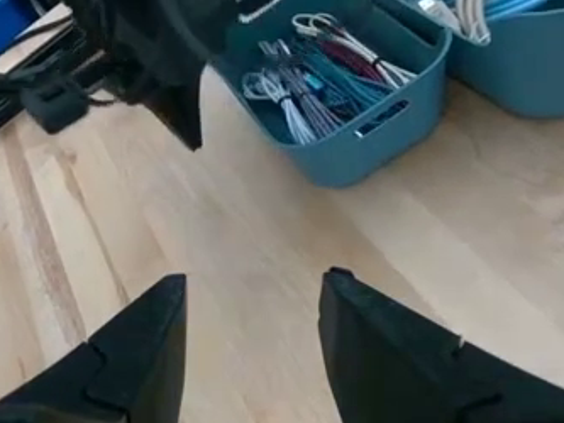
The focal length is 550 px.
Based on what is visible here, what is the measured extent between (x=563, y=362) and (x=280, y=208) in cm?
22.0

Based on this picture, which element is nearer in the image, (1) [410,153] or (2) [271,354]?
(2) [271,354]

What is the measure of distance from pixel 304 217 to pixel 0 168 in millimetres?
412

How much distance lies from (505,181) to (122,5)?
0.937ft

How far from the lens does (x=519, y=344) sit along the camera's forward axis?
353 millimetres

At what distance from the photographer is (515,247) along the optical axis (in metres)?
0.38

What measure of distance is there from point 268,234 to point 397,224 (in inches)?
3.97

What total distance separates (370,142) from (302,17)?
0.18 m

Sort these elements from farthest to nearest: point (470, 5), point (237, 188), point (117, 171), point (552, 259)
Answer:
1. point (117, 171)
2. point (237, 188)
3. point (470, 5)
4. point (552, 259)

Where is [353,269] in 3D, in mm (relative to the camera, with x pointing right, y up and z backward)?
(49, -42, -413)

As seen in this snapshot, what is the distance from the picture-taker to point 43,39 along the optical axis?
2.465 feet

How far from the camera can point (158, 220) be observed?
50.1 cm

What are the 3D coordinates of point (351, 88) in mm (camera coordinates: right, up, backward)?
(55, 102, -466)

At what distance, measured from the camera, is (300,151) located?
38.8cm

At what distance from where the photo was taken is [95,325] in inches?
18.18

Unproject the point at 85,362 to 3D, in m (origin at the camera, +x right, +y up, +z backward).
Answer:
(-0.024, -0.019, -0.065)

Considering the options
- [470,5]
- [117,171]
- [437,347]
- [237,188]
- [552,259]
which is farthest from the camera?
[117,171]

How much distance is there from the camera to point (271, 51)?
516 mm

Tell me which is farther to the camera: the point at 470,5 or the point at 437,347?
the point at 470,5

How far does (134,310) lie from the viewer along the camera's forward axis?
0.08 meters

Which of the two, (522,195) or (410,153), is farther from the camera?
(410,153)

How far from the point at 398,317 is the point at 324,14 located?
484mm

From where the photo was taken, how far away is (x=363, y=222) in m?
0.43
